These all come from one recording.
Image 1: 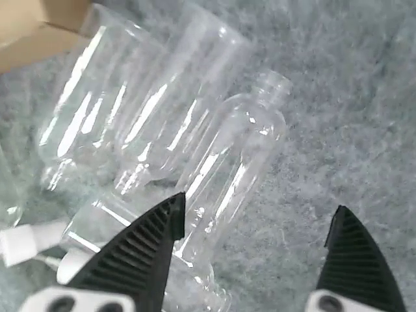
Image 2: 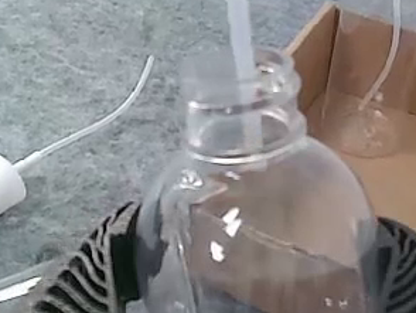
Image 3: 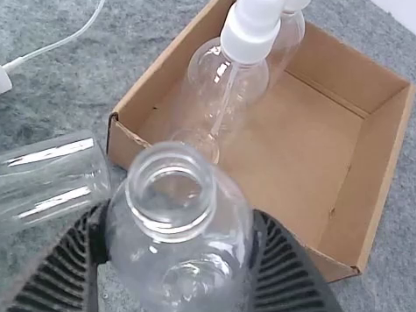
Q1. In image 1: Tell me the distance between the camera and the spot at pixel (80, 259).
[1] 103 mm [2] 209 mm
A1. [2]

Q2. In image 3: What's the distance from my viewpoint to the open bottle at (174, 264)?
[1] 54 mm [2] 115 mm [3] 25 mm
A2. [2]

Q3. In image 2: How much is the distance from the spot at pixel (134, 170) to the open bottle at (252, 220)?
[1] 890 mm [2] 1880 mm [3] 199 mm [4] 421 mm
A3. [3]

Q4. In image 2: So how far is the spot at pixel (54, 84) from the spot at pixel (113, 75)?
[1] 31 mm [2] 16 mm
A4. [1]

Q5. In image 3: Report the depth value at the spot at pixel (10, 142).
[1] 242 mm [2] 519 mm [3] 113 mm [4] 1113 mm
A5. [1]

